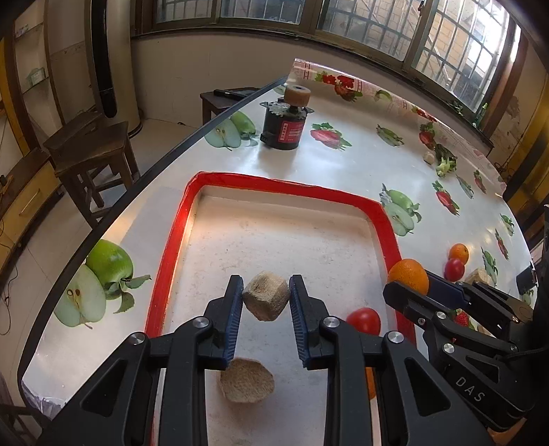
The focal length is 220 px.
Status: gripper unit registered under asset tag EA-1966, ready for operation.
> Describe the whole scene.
A black gripper holds a tan, faceted object above a pale tray with a red rim. The tray sits on a table with a fruit-patterned cover, along with a dark jar and some round red and orange items. Wooden stools and windows are visible in the background.
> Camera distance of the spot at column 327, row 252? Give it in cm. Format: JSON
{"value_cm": 20.3}
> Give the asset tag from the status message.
The asset tag is EA-1966.
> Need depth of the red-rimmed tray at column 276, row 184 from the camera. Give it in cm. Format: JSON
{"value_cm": 20.8}
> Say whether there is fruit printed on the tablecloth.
Yes, there is
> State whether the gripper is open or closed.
Closed around an object
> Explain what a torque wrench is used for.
A torque wrench is used to tighten a bolt or nut to a set amount of torque.
